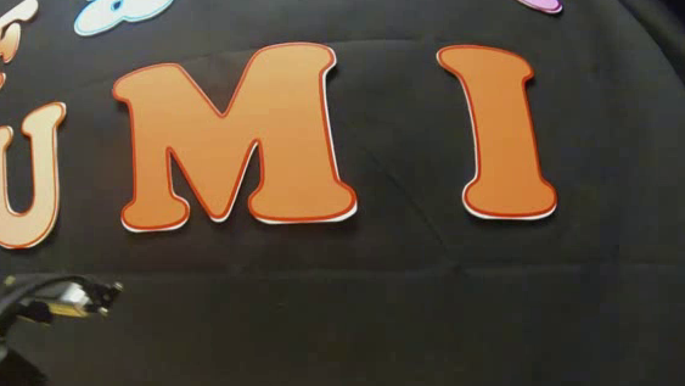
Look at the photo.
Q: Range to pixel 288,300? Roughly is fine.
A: About 529 mm
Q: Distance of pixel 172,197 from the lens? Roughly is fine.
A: About 538 mm
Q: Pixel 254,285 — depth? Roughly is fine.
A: About 530 mm
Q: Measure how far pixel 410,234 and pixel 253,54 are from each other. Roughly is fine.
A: About 382 mm
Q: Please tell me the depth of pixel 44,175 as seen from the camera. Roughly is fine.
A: About 557 mm
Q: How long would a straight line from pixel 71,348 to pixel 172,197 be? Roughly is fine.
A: About 376 mm
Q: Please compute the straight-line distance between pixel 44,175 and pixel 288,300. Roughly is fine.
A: About 511 mm
